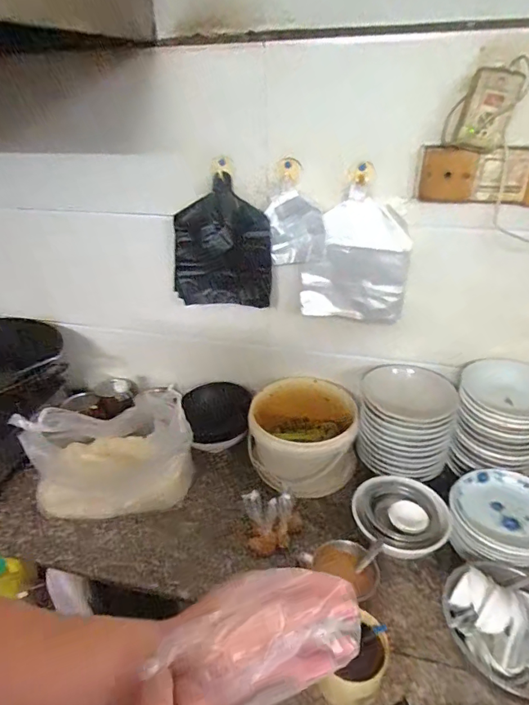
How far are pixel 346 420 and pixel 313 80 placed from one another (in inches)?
28.58

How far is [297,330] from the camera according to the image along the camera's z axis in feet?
3.257

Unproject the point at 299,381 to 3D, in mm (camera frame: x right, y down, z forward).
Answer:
(83, 69, 1032)

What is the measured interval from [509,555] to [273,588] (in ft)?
1.799

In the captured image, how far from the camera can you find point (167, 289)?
3.283ft

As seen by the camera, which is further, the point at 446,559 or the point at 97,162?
the point at 97,162

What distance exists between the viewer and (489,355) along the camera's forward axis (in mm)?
890

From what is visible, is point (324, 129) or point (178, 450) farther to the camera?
point (324, 129)

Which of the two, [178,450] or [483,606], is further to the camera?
[178,450]

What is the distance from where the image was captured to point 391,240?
80.7 centimetres

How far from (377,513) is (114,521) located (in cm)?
52.1

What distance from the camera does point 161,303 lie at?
1.041 m

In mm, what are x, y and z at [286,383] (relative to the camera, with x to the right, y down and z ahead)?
(51, 74, 1033)

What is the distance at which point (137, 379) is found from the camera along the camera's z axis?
1.201m

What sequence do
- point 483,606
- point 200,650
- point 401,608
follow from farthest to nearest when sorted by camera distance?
point 401,608 → point 483,606 → point 200,650

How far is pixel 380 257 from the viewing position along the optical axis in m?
0.824

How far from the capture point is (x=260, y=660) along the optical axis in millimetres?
334

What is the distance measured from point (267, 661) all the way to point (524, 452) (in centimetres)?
68.6

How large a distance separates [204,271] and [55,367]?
0.411 meters

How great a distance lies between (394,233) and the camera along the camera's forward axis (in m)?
0.801

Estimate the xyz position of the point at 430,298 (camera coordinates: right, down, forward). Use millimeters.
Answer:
(336, -108, 879)

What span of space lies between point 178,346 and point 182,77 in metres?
0.585

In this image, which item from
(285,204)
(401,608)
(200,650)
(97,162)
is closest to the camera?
(200,650)
